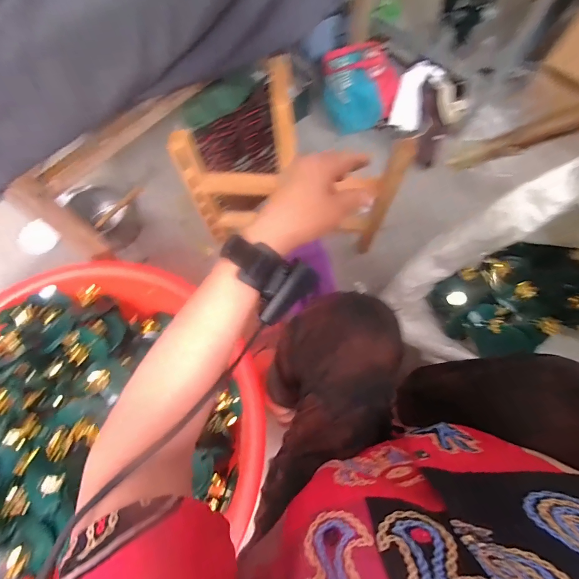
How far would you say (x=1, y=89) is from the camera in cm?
32.5

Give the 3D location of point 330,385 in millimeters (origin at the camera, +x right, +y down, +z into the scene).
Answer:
(41, 95, 305)

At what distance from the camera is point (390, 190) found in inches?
36.94

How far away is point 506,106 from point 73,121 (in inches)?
47.49

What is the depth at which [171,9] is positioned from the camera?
0.40 m

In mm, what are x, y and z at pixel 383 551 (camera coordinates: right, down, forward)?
(59, 165, 193)

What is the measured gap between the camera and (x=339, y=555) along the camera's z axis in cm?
20.1

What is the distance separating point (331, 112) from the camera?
0.87m

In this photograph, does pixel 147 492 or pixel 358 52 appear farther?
pixel 358 52

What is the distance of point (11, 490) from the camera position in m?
0.48

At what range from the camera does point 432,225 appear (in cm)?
91.0

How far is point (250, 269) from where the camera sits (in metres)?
0.25

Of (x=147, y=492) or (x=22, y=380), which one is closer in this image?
(x=147, y=492)

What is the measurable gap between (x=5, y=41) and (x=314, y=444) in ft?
1.75

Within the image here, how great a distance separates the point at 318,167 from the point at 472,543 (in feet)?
0.93

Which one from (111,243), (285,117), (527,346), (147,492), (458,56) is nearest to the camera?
(147,492)

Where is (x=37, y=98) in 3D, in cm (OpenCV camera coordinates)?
(-28.5, -21.7, 34.7)

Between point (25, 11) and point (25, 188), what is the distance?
21.0cm

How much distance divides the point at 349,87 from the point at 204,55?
0.47 m

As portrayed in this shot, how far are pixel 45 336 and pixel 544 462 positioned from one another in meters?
0.73

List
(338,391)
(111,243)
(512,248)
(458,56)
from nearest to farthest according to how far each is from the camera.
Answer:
(338,391), (512,248), (111,243), (458,56)

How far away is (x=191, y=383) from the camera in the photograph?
24.0 centimetres

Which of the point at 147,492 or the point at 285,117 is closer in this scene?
the point at 147,492
